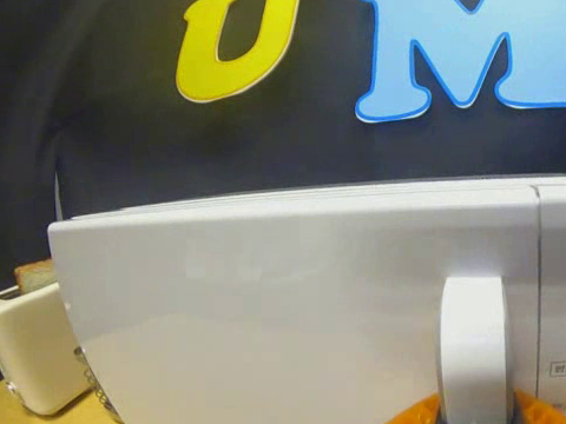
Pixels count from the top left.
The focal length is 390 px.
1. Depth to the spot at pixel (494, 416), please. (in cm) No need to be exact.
9 centimetres
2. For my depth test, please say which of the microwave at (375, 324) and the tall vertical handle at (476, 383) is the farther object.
The microwave
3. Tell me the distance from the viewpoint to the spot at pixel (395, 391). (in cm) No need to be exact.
13 centimetres
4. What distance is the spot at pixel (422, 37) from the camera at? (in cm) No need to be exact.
47 centimetres
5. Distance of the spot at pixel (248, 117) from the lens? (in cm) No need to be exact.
63 centimetres
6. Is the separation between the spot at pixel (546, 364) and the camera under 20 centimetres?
Yes
